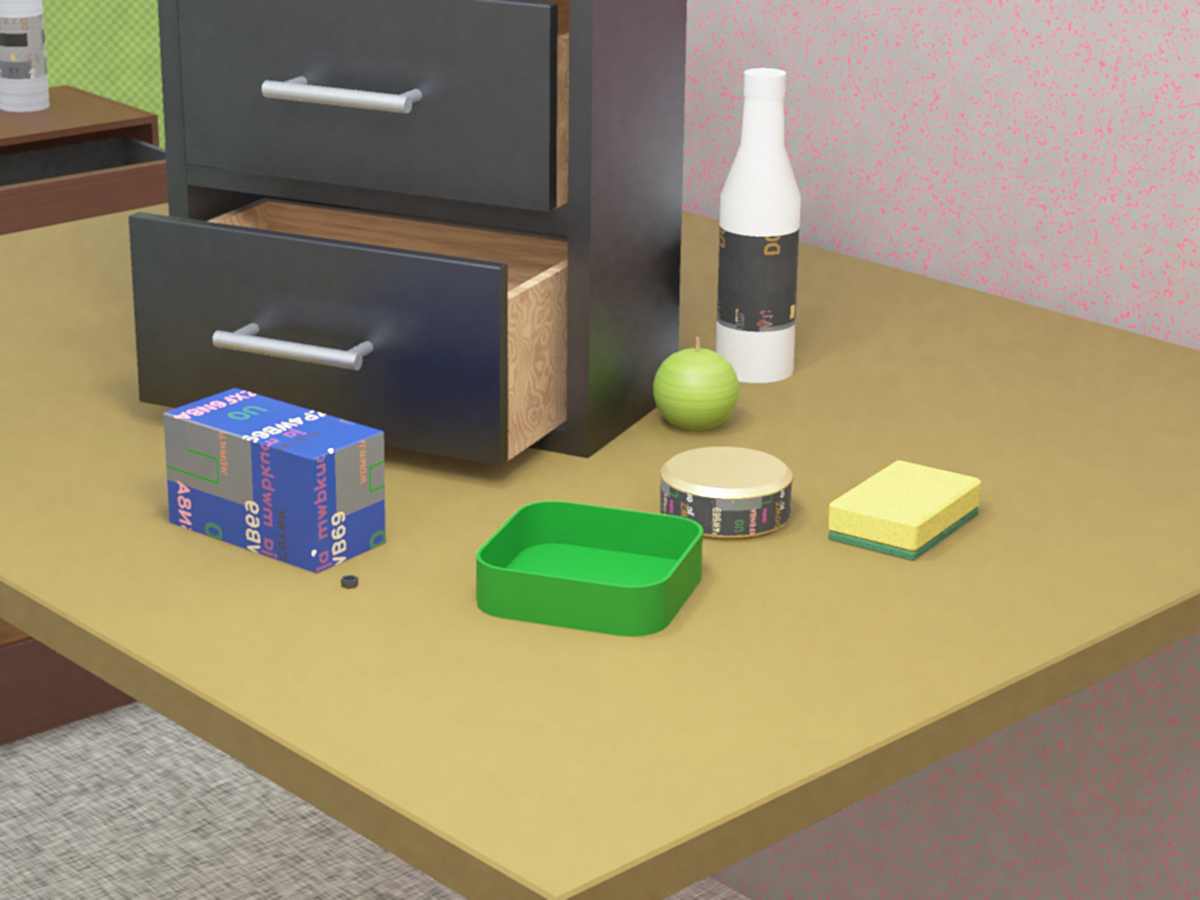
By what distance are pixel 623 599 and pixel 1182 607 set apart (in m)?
0.346

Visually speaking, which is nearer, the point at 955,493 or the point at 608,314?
the point at 955,493

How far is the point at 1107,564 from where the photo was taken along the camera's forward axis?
4.805ft

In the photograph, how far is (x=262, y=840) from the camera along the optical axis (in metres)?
2.557

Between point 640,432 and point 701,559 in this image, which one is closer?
point 701,559

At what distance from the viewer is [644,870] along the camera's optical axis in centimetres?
112.6

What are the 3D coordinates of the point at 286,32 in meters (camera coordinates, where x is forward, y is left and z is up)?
(1.610, 0.215, 0.286)

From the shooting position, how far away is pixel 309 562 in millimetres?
1437

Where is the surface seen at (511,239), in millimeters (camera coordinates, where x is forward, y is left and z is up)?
(1689, 64, 151)

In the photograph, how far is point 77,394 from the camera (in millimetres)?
1742

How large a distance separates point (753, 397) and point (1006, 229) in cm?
37.4

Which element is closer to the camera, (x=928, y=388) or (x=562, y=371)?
(x=562, y=371)

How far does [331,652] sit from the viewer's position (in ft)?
4.372

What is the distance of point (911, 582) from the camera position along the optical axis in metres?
1.435

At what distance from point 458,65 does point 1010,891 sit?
1.026 metres

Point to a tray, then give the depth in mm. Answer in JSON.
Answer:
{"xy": [590, 557], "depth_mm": 1458}

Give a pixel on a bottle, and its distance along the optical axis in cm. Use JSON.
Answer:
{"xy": [759, 241], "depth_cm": 174.7}

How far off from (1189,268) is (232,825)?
1255 millimetres

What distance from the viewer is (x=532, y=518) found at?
1.467 metres
